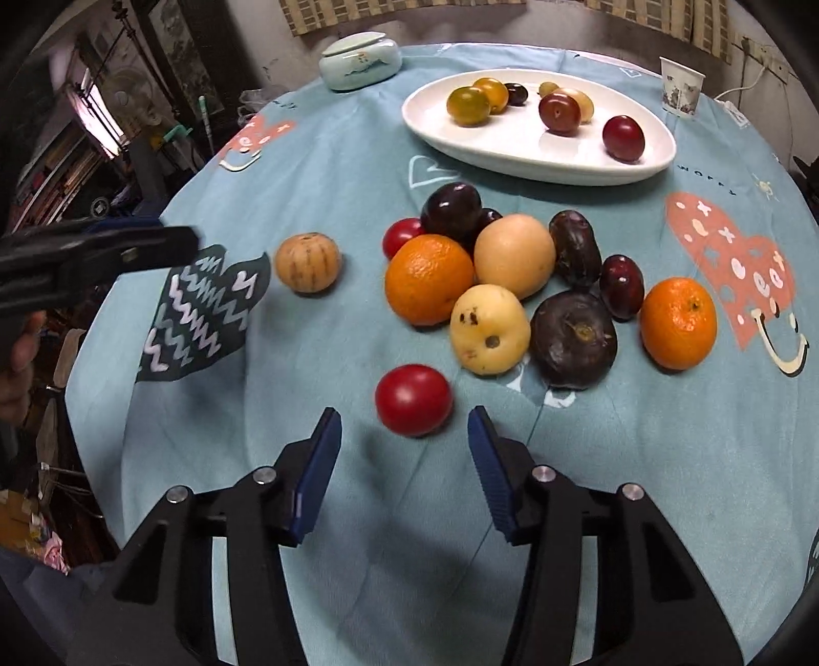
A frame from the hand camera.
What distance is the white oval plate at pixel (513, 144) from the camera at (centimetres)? Maybe 21.7 centimetres.
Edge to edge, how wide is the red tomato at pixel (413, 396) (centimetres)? Something like 3.2 centimetres.
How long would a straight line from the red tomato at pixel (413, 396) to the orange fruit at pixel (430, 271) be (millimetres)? My estimate is 54 millimetres.
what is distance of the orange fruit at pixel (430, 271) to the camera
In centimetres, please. 13.6 centimetres from the camera.
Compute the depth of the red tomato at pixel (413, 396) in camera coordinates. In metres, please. The camera is 0.124 metres from the red tomato at pixel (413, 396).
